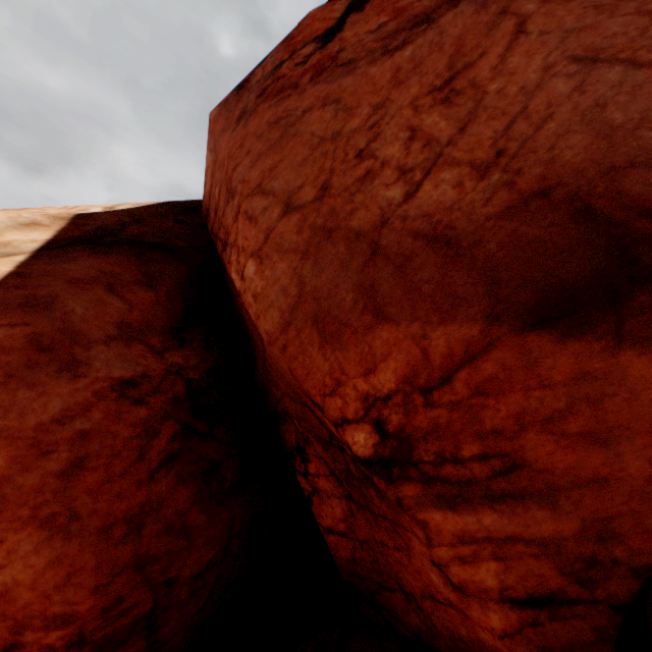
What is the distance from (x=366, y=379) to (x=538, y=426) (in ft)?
5.65

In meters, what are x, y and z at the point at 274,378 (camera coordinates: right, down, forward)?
(-1.00, 1.02, 6.34)

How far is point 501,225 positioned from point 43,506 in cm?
639

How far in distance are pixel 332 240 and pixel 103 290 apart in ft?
12.2

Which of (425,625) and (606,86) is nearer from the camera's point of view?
(606,86)

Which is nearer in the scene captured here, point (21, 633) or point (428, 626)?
point (21, 633)

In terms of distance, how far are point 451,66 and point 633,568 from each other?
588 centimetres

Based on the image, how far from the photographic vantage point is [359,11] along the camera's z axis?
5.18 meters

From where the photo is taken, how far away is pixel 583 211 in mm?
2906

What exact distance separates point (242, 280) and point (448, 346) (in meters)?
3.25

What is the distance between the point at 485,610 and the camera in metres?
3.56

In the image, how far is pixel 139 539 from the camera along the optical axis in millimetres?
4703

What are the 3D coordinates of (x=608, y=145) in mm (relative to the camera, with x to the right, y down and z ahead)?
(2495, -1596, 2877)

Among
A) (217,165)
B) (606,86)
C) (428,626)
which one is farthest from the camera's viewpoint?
(217,165)

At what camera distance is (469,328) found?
3270 millimetres

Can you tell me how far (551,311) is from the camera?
292cm

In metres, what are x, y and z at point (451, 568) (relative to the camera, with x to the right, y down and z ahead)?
(1.43, 2.77, 3.71)

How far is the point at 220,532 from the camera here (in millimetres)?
5793

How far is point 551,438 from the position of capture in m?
3.01

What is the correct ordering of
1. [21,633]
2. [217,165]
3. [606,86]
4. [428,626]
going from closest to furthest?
[606,86] → [21,633] → [428,626] → [217,165]

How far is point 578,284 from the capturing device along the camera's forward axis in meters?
2.84

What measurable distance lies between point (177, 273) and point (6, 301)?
2.36 m

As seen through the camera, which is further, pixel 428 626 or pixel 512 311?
pixel 428 626
